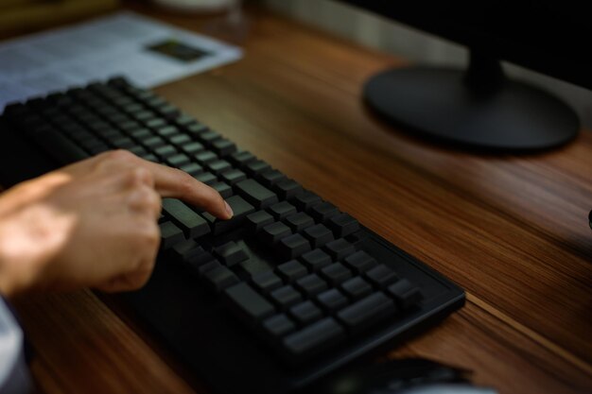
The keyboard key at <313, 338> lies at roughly 56.0 centimetres from the camera.
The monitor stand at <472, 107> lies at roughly 87.3 centimetres from the camera.
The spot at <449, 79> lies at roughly 94.3 centimetres from the camera.
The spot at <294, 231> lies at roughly 64.8 centimetres from the camera.
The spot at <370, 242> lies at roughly 65.5 centimetres from the camera.
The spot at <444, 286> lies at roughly 62.7 centimetres from the camera.
